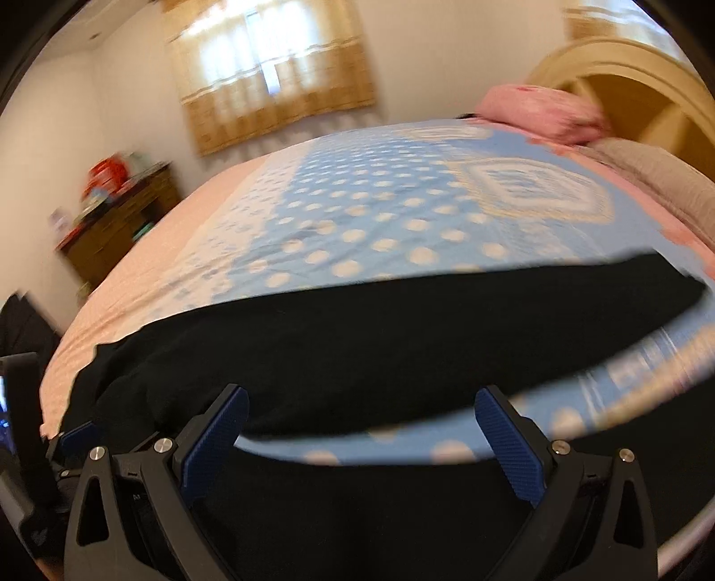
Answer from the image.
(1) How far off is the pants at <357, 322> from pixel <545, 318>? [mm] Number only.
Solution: 172
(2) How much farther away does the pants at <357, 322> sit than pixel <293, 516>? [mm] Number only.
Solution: 115
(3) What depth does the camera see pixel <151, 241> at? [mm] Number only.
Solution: 626
